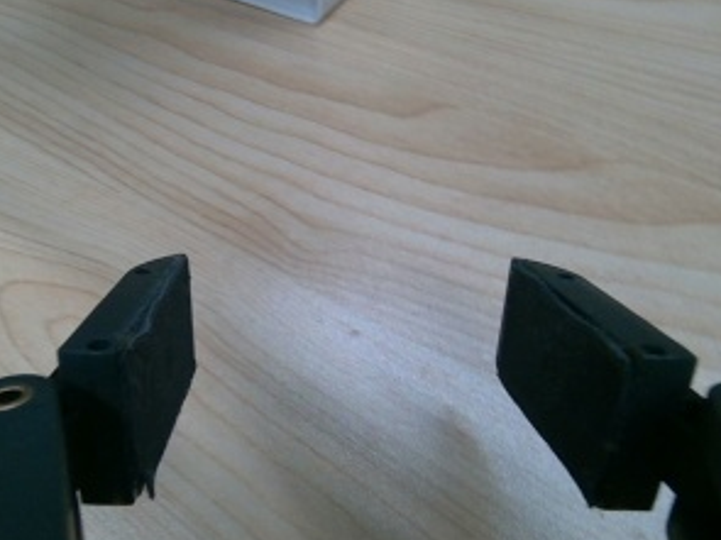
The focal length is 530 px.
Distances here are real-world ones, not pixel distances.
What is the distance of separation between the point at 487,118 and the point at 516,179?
0.03 m

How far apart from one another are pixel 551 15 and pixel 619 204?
0.09 meters

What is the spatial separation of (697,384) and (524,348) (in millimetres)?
61

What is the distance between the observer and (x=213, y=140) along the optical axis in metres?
0.17

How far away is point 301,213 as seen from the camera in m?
0.16

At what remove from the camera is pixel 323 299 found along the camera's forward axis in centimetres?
14.0

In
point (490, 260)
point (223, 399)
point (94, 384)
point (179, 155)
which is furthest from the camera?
point (179, 155)

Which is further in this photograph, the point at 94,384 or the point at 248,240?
the point at 248,240

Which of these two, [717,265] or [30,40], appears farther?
[30,40]

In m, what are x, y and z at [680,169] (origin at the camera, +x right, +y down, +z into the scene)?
(0.093, -0.029, 0.167)

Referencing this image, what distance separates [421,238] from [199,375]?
71mm

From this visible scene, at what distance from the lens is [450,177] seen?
0.541 feet

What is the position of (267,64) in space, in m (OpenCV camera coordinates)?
(-0.035, -0.077, 0.196)

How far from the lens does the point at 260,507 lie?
111mm

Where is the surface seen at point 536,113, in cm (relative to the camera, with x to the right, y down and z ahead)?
(5.7, -5.1, 18.1)

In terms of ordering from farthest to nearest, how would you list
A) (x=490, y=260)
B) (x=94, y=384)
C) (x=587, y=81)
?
(x=587, y=81)
(x=490, y=260)
(x=94, y=384)

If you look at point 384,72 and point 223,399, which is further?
point 384,72

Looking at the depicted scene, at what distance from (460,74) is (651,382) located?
0.484 ft

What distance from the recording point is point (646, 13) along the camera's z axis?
212 millimetres

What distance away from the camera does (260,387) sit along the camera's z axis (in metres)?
0.13

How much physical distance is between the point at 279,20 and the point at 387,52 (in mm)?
48

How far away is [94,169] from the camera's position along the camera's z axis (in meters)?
0.17

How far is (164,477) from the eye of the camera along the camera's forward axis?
114 mm
